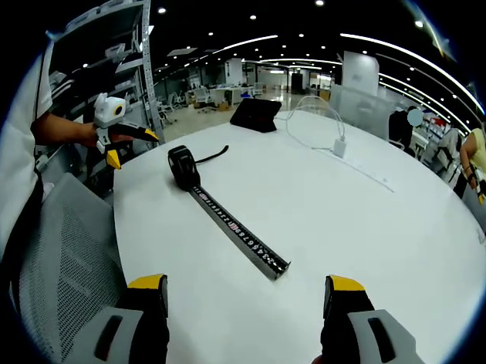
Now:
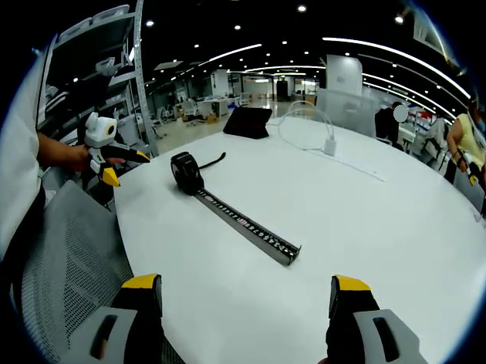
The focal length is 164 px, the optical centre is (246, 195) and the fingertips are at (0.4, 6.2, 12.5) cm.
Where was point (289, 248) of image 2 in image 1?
[278, 262]
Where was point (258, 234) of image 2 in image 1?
[248, 242]
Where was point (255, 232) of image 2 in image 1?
[245, 240]
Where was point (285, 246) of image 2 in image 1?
[274, 259]
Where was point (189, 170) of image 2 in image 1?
[184, 166]
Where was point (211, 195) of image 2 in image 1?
[206, 193]
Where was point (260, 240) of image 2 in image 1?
[248, 249]
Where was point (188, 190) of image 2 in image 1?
[183, 186]
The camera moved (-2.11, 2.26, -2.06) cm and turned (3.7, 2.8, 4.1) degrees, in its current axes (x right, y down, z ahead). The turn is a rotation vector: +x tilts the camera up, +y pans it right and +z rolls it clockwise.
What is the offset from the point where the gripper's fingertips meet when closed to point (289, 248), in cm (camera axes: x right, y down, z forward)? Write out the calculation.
Match in image 1: (278, 262)
Lens distortion: small
Corrected for the turn = (278, 262) rotated by (-3.7, -2.8, -4.1) degrees = (276, 272)
Parallax in y = 272 - 248 = 24 px
Pixels from centre = 272 - 195 = 77 px
Depth = (focal length · move down - pixels from centre · move ahead) / parallax = (164 · 2.26 - 77 · (-2.06)) / 24 = (370.64 - (-158.62)) / 24 = 529.26 / 24 = 22.1 cm
Right of the camera ≈ 6.2 cm
Down from the camera ≈ 7.7 cm
Offset = (right, down, depth) - fingertips = (6.2, 7.7, 22.1) - (0.4, 6.2, 12.5) = (5.8, 1.5, 9.6) cm
Would closing now pinch that exact spot? no
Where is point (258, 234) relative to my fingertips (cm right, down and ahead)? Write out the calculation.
Match in image 1: (248, 242)
Lens distortion: small
Corrected for the turn = (248, 242) rotated by (-3.7, -2.8, -4.1) degrees = (244, 254)
Parallax in y = 254 - 234 = 20 px
Pixels from centre = 254 - 195 = 59 px
Depth = (focal length · move down - pixels from centre · move ahead) / parallax = (164 · 2.26 - 59 · (-2.06)) / 20 = (370.64 - (-121.54)) / 20 = 492.18 / 20 = 24.6 cm
Right of the camera ≈ 1.8 cm
Down from the camera ≈ 6.0 cm
Offset = (right, down, depth) - fingertips = (1.8, 6.0, 24.6) - (0.4, 6.2, 12.5) = (1.4, -0.2, 12.1) cm
Would closing now pinch that exact spot? no
